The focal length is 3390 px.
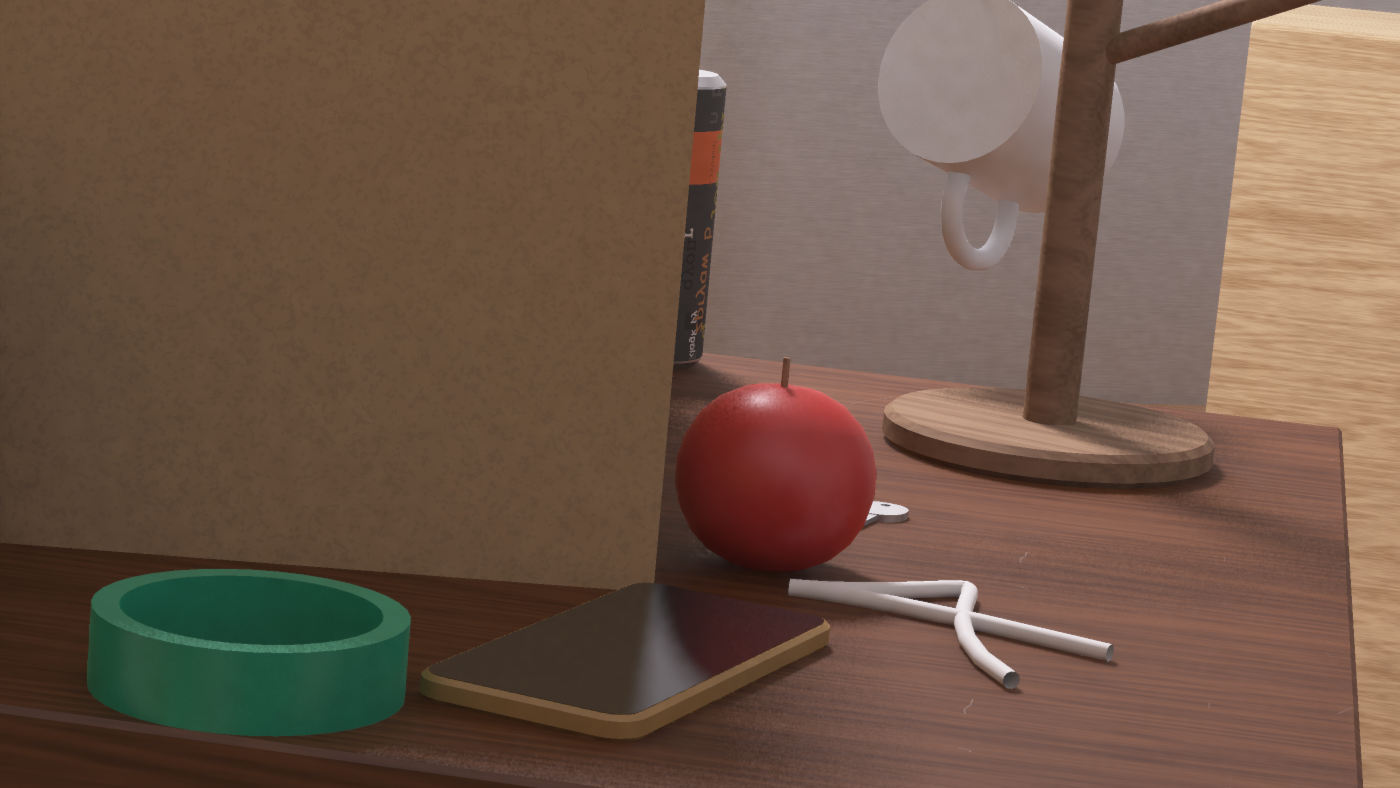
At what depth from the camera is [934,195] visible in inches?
189.37

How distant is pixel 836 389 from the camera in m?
1.534

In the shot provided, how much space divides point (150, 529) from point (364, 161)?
14.3 cm

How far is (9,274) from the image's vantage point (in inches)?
43.72

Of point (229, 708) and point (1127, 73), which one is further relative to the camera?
point (1127, 73)

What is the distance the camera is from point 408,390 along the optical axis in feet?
3.684

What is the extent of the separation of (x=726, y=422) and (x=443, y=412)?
10.1 centimetres

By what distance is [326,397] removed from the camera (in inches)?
44.18

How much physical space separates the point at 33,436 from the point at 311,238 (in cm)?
11.4

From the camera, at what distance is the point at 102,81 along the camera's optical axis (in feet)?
3.607

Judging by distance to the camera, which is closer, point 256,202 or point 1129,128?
point 256,202

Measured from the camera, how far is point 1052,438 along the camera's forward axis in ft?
4.567

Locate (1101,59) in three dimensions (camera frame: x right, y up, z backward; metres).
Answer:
(0.165, 0.137, -1.392)

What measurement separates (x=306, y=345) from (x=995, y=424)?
15.25 inches

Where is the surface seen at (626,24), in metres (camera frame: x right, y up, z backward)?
(-0.024, 0.120, -1.102)

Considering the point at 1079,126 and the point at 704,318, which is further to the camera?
the point at 704,318

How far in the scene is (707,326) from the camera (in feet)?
15.530
